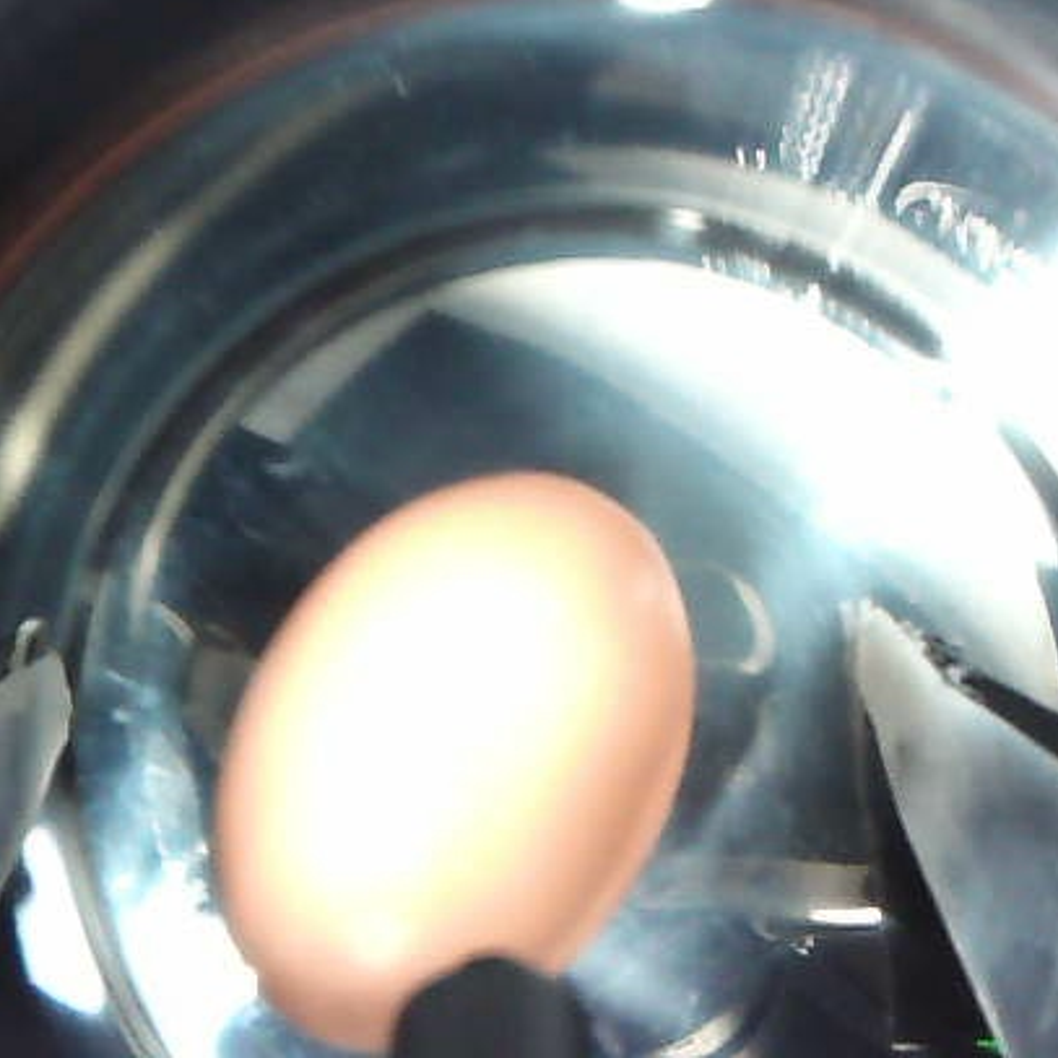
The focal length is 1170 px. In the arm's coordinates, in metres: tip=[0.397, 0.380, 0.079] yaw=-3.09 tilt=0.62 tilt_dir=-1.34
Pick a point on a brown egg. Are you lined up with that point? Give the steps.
Brown egg: at (461, 739)
Going straight down, the gripper lands at: (472, 656)
Gap right in the image ≈ 0.004 m
Gap up in the image ≈ -0.008 m
Image right, in the arm's axes = (cos(yaw), sin(yaw)) = (cos(-3.09), sin(-3.09)) = (-0.999, -0.052)
Image up, in the arm's axes = (-sin(yaw), cos(yaw)) = (0.052, -0.999)
Move = gap right × image right + gap up × image up = 0.004 × (-0.999, -0.052) + (-0.008) × (0.052, -0.999) = (-0.004, 0.008) m
Target = tip + move = (0.397, 0.380) + (-0.004, 0.008) = (0.393, 0.388) m
Distance to move = √((-0.004)² + 0.008²) = 0.009 m
Lined up (within 0.02 m)? 0.009 < 0.02, so yes
